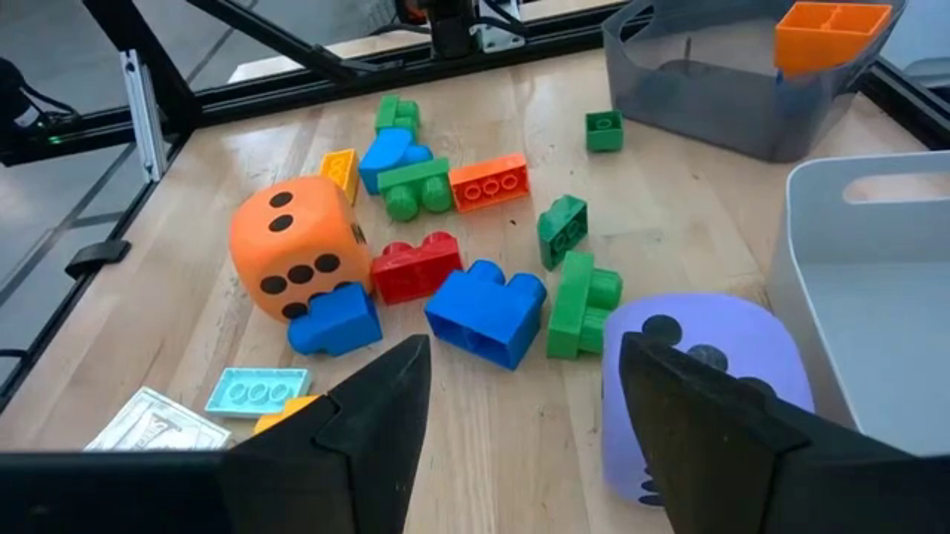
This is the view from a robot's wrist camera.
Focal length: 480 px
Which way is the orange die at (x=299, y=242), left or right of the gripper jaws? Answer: left
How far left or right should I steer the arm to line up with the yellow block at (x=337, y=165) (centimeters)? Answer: 14.6 to the left
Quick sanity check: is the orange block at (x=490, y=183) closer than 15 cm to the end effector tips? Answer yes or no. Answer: no
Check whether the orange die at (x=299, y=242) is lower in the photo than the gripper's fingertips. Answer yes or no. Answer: no
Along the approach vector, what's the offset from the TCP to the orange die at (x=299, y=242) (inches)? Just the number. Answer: 7.8
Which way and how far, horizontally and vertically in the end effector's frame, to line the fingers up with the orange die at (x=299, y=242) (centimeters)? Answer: 12.5 to the left and 3.7 down
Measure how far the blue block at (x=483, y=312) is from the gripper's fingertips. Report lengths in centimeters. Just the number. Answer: 19.2
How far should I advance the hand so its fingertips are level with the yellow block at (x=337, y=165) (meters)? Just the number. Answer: 0.374
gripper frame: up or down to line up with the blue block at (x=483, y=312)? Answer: down
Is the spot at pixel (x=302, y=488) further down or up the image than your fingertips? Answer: down
